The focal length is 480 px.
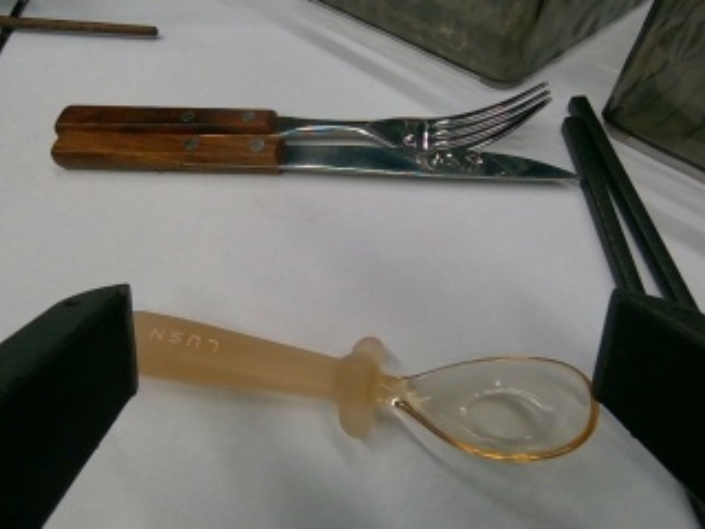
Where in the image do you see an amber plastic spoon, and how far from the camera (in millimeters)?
[333, 371], 124 millimeters

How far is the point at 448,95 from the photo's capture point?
0.687ft

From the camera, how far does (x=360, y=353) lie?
131mm

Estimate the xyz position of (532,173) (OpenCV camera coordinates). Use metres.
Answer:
(0.063, -0.032, 0.174)

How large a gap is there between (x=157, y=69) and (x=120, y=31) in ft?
0.162

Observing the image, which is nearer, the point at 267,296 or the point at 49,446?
the point at 49,446

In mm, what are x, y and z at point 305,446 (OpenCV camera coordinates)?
(-12, 47, 123)

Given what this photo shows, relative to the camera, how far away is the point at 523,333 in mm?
141

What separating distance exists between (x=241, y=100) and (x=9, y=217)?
0.356 feet

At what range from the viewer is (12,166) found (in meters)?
0.196

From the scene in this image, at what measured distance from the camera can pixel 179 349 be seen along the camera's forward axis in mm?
123

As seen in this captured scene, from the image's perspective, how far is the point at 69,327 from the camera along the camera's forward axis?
0.222 ft

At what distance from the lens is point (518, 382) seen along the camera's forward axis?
0.430 ft

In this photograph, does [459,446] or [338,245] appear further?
[338,245]

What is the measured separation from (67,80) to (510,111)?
0.710 feet

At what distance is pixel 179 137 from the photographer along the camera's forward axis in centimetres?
18.6

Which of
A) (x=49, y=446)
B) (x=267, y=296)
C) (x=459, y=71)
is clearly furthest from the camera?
(x=459, y=71)

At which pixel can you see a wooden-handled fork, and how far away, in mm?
(421, 131), 191 mm
